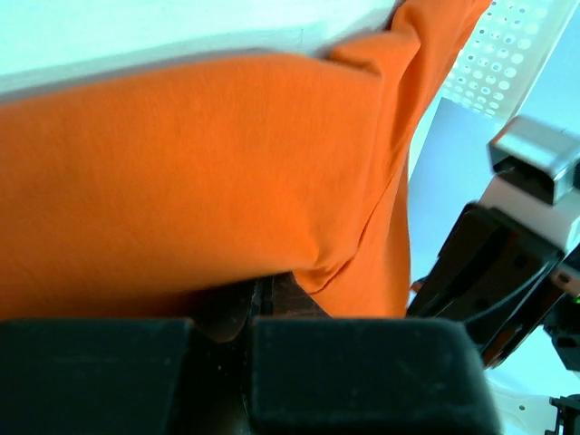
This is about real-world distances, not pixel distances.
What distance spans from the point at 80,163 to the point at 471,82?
38.9cm

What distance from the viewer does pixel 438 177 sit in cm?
68.5

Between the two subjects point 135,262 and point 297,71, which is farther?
point 297,71

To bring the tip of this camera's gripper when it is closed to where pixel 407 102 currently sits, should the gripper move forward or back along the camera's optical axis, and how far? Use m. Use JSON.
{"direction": "forward", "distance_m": 0.046}

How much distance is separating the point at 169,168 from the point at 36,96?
0.029m

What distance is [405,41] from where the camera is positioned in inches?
6.69

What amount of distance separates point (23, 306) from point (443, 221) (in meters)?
0.768

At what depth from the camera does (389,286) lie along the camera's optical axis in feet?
0.747

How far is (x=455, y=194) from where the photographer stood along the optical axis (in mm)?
688

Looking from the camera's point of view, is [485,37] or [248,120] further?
[485,37]

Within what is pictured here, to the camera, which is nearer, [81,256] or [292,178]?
[81,256]

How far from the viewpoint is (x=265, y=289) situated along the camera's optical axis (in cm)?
10.4

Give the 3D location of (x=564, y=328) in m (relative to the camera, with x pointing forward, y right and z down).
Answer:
(0.278, 0.222, 0.085)

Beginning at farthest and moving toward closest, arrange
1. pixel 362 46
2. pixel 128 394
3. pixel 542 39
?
pixel 542 39, pixel 362 46, pixel 128 394

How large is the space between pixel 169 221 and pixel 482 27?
36.0cm

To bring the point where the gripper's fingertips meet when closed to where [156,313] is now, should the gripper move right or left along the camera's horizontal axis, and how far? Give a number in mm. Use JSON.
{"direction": "left", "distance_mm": 28}

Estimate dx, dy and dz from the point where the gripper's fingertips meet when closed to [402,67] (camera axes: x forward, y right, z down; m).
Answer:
(0.024, 0.064, -0.092)

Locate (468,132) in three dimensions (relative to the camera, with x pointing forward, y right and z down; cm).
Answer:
(61.6, 32.3, -15.4)

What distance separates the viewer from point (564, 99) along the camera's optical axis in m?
0.528

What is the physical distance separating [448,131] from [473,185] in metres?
0.115

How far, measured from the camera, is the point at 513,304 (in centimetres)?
21.3

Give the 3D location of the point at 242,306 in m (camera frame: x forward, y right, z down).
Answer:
(0.089, -0.010, 0.021)

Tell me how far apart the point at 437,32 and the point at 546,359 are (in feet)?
2.593

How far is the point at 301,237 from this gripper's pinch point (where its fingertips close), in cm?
2.4

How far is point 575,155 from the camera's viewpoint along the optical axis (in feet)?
0.581

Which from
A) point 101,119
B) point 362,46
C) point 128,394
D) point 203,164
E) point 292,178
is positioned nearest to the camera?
point 128,394

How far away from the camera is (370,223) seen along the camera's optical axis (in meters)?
0.195
